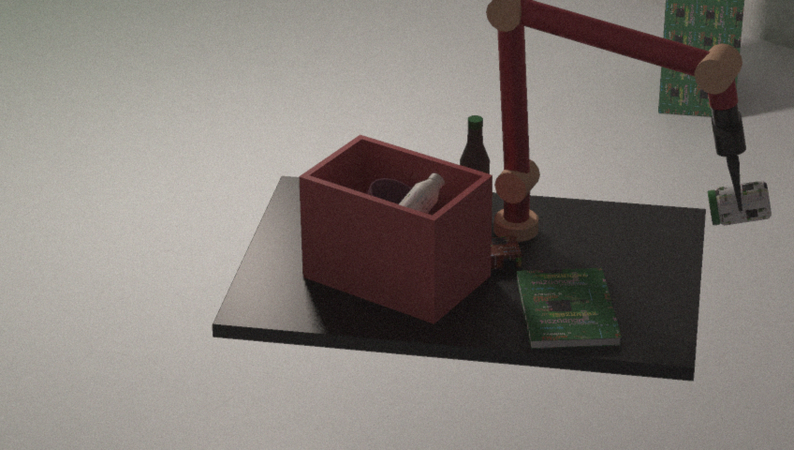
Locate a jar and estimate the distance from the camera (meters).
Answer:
(750, 203), 3.539 meters

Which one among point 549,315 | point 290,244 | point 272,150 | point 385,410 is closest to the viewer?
point 549,315

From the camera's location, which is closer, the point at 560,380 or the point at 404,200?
the point at 404,200

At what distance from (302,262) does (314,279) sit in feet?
0.132

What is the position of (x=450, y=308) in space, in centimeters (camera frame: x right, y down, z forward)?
(10.0, 15.6, 358.2)

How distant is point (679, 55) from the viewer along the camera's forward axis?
3.441m

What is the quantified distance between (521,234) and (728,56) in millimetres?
593

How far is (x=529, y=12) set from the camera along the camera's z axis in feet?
11.651

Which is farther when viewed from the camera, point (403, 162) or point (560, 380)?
point (560, 380)

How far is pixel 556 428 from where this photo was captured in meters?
4.311

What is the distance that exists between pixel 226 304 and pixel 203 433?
2.552ft

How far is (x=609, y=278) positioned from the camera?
367.3cm

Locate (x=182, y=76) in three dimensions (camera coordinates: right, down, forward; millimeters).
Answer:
(-658, -454, 5884)

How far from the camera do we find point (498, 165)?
5.377 m

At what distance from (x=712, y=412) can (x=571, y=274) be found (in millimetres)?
869

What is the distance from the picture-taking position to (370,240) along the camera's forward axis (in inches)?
139.48

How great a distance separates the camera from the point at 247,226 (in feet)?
16.723

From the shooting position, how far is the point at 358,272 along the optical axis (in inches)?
141.60
